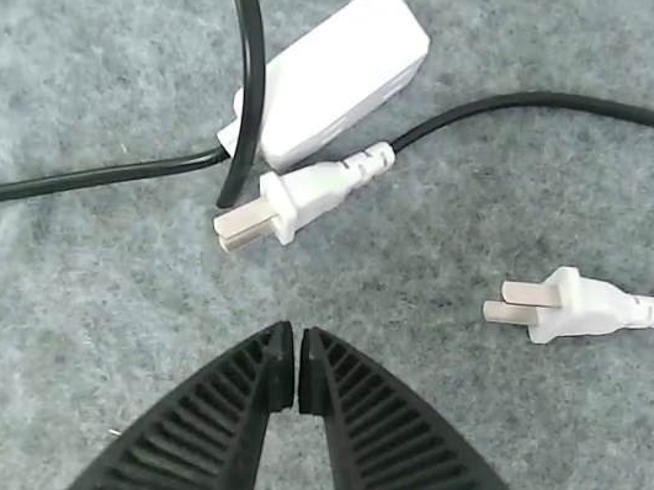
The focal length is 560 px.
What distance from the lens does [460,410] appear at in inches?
6.32

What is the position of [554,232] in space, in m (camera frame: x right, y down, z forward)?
(0.066, -0.004, 0.164)

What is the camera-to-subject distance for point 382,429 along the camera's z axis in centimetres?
9.7

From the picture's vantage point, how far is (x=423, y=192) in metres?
0.16

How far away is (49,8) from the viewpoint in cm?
16.3

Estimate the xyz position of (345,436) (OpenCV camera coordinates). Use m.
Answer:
(0.003, 0.033, 0.096)

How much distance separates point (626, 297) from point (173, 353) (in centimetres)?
12.5

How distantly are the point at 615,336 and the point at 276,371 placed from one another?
0.345 feet

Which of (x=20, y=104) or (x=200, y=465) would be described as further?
(x=20, y=104)

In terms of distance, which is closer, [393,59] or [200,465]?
[200,465]

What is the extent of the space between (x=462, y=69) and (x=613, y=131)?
0.158ft

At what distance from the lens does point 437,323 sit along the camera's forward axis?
6.36 inches

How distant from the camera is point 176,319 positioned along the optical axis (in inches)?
6.29

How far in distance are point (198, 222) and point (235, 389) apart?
2.67 inches

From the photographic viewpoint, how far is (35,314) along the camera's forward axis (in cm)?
15.9

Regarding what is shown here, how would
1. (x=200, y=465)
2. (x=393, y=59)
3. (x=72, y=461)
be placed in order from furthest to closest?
(x=72, y=461) → (x=393, y=59) → (x=200, y=465)

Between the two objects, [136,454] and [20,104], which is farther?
[20,104]

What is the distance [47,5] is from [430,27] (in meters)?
0.11

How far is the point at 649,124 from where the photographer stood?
0.17 metres

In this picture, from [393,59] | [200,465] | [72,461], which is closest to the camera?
[200,465]

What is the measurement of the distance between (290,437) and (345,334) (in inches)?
1.30

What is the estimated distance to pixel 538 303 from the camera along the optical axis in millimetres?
148

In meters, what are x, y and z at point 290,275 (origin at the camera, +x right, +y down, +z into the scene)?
(-0.011, 0.009, 0.161)
